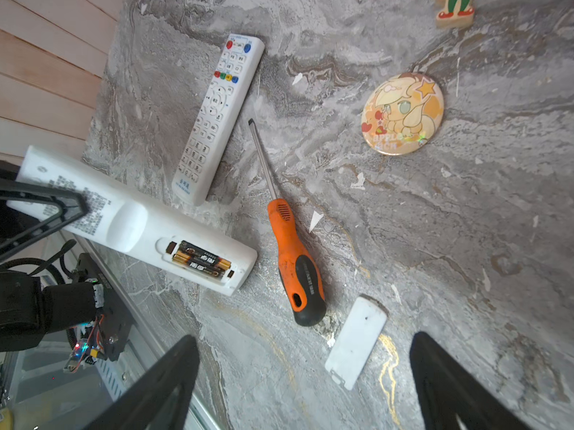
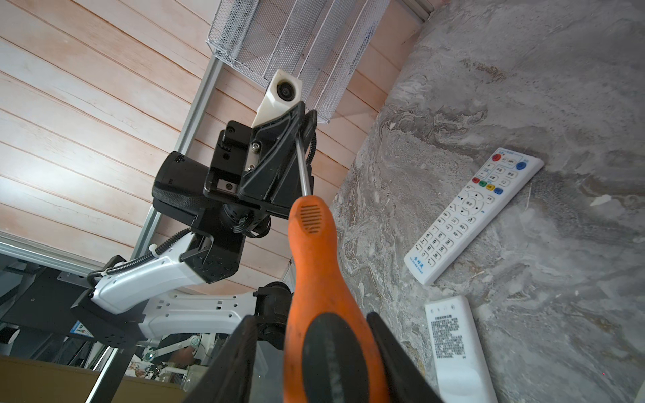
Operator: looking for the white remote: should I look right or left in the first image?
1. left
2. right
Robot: 1
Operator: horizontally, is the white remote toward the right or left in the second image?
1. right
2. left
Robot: 1
